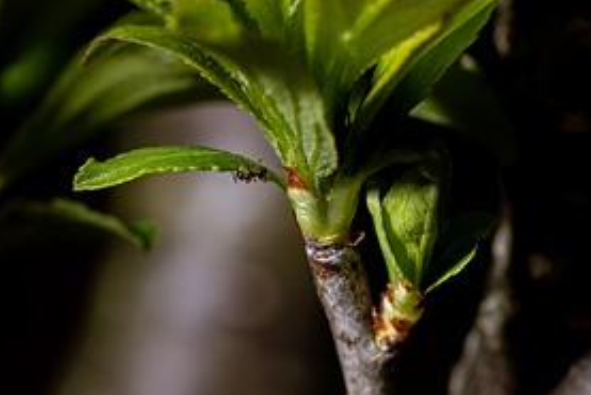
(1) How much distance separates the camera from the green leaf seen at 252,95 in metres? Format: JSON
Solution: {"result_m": 0.175}
